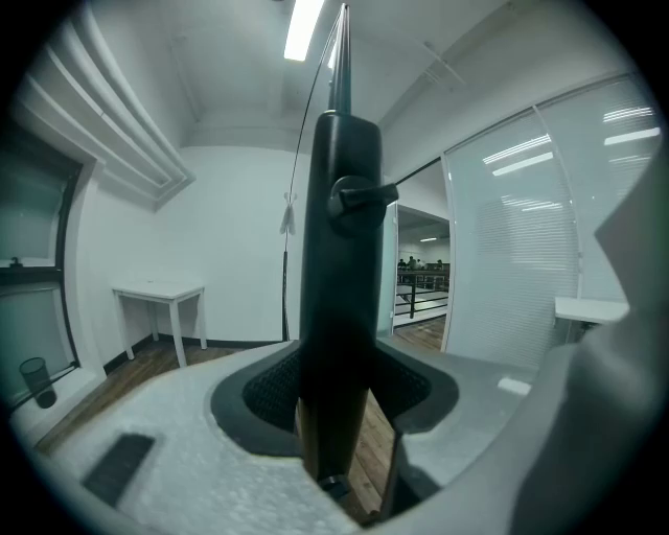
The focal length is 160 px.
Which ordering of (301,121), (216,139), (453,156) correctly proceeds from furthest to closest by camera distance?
(301,121) → (216,139) → (453,156)

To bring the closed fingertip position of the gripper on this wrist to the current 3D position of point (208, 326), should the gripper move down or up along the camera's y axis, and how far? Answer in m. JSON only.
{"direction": "down", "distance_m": 0.680}

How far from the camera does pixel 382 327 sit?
7.134ft

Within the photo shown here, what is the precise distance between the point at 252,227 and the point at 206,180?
890 millimetres

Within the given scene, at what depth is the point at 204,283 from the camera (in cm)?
151.2

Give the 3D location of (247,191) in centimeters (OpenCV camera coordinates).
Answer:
(-105.8, -88.8, 165.1)

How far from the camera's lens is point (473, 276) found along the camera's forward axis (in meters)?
1.188

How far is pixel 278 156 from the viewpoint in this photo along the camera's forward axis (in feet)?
5.740

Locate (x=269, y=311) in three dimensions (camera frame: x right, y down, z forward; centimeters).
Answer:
(-78.6, 55.5, 175.5)

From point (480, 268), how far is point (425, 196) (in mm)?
2233

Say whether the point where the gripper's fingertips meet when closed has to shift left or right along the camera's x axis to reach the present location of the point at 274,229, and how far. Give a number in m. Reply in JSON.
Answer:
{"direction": "left", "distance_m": 0.727}

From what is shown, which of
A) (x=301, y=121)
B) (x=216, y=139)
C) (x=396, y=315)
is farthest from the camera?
(x=396, y=315)

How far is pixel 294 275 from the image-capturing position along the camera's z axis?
1824 mm

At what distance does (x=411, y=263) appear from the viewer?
3866 millimetres

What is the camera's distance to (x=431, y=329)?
93.08 inches

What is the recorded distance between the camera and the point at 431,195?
283.6 centimetres

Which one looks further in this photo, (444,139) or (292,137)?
(292,137)

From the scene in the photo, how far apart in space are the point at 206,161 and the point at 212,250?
3.873ft

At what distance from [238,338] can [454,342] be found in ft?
7.875

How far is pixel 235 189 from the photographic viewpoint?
1604 millimetres

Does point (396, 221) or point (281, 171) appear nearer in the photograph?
point (281, 171)

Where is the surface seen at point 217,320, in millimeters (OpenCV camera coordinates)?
(-1387, 651, 1558)

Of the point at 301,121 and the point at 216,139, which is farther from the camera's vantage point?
the point at 301,121

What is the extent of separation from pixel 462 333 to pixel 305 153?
2864mm

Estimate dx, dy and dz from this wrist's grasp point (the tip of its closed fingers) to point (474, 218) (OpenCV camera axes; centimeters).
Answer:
(130.3, -49.4, 106.3)

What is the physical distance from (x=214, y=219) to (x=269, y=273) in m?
0.915

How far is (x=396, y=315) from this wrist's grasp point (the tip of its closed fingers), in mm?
3095
